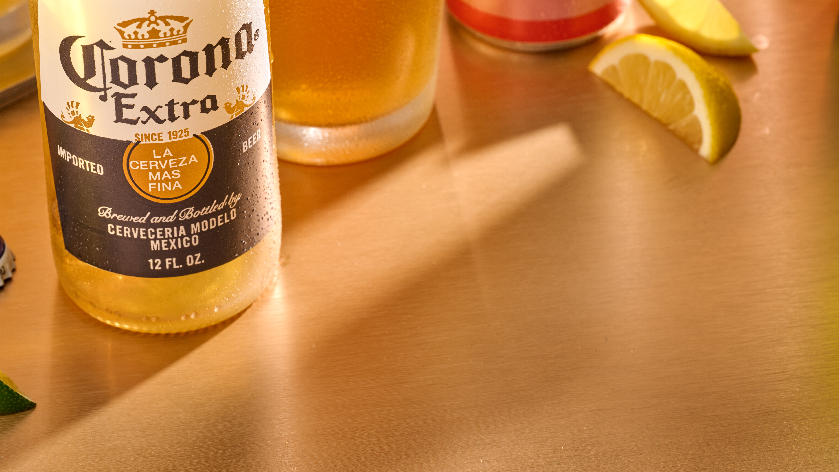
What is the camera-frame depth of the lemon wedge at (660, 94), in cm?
89.6
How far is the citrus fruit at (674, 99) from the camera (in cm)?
89.6
